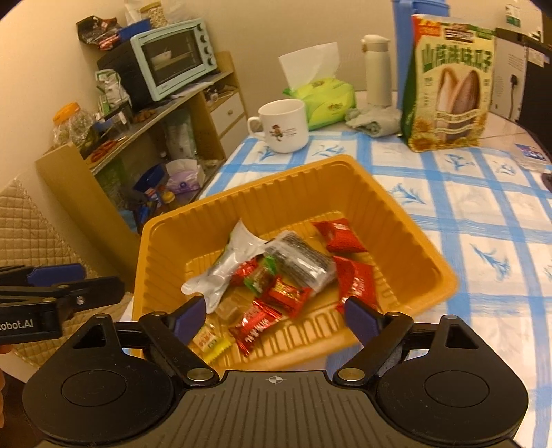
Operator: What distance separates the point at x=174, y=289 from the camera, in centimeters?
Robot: 27.6 cm
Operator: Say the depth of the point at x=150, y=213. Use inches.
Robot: 31.5 in
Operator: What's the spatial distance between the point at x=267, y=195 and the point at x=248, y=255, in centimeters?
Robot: 7.5 cm
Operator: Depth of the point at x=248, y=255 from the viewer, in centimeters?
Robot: 29.4 cm
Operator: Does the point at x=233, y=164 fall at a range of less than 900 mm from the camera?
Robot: Yes
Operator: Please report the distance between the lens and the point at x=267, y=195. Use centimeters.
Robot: 30.5 cm
